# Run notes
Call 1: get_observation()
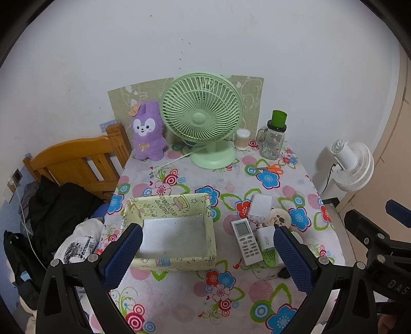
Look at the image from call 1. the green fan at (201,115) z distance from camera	363 millimetres
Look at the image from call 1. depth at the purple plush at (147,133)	522 millimetres
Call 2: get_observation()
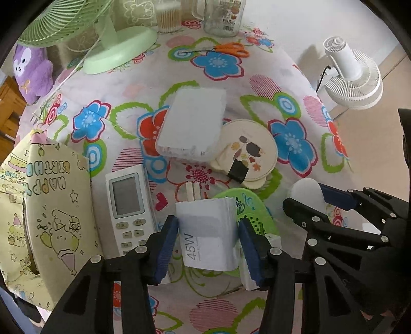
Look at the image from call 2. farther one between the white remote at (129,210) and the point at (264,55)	the point at (264,55)
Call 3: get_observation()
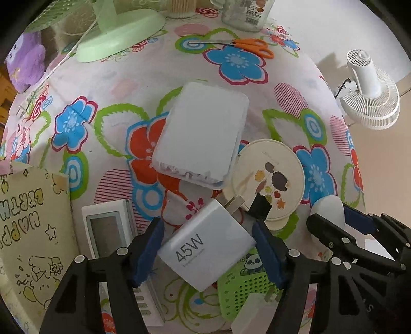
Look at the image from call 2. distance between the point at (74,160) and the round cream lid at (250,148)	197 millimetres
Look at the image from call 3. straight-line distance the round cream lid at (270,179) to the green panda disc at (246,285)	98 millimetres
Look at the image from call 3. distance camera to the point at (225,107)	114 millimetres
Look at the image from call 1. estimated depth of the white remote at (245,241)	351 millimetres
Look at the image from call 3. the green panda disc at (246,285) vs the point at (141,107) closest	the green panda disc at (246,285)
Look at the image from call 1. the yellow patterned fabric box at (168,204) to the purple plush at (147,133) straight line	299 millimetres
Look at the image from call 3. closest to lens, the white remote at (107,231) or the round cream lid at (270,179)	the white remote
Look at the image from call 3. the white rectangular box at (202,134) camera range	109 millimetres
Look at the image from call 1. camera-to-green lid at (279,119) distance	459 millimetres
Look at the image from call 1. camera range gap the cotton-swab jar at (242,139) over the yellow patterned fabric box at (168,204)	217 millimetres
